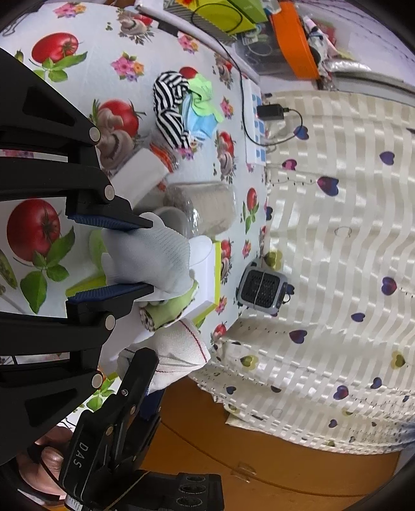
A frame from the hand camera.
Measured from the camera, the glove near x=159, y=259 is 0.106 metres away.
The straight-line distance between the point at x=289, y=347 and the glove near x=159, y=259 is 0.644 metres.
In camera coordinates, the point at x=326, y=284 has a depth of 0.517 metres.
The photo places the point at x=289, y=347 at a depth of 0.564 metres.
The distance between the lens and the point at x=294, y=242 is 0.563 metres.
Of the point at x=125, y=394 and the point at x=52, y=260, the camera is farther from the point at x=52, y=260.
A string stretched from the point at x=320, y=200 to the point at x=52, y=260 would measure 0.600 metres.
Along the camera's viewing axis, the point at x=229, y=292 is 0.529 metres out.
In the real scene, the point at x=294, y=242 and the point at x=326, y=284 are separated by 0.175 metres, point to point.
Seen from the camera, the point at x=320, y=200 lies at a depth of 0.459 metres.
